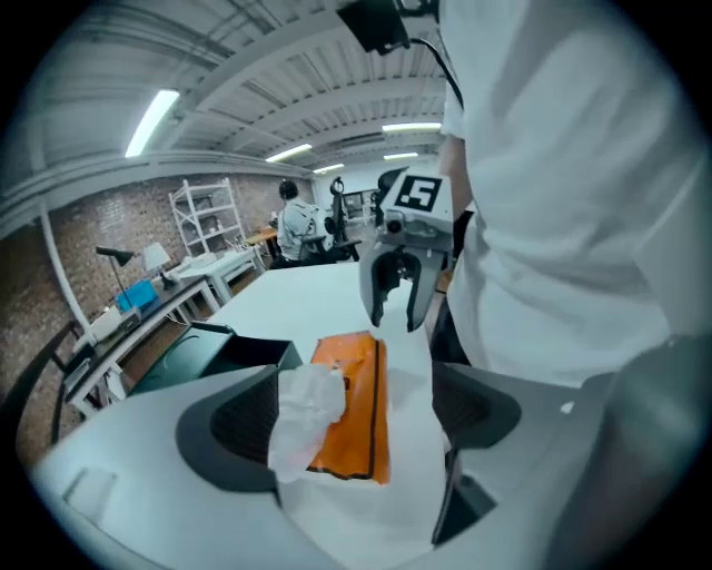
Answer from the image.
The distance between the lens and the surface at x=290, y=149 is 340.8 centimetres.
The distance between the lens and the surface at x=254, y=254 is 139.1 centimetres.
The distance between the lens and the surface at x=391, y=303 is 35.9 centimetres.
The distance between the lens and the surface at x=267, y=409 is 6.1 centimetres.
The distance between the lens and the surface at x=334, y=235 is 162.0 centimetres.
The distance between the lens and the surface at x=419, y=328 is 27.9 centimetres.
